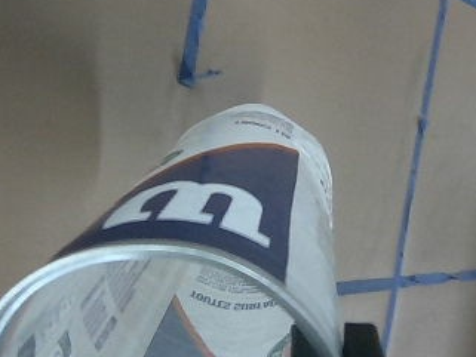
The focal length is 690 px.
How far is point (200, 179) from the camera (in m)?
0.17
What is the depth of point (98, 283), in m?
0.20
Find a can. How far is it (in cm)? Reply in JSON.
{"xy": [159, 319], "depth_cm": 21.6}
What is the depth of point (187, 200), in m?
0.16
